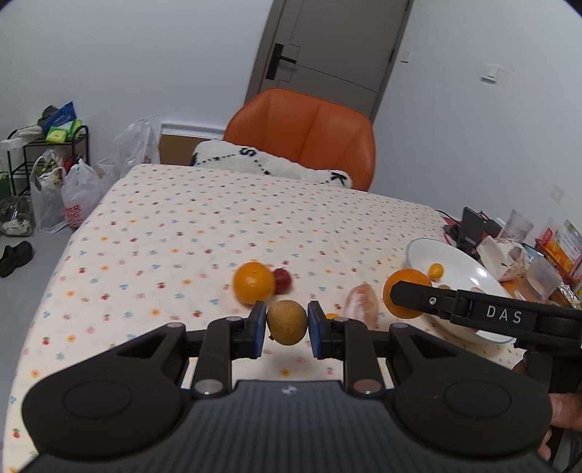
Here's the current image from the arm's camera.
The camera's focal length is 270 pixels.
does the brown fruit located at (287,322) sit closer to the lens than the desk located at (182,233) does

Yes

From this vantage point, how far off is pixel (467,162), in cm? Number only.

100.1

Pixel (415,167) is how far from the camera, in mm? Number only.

1332

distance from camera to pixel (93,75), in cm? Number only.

108.5

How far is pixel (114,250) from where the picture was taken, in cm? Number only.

24.8

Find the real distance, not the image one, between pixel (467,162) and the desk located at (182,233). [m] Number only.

1.226

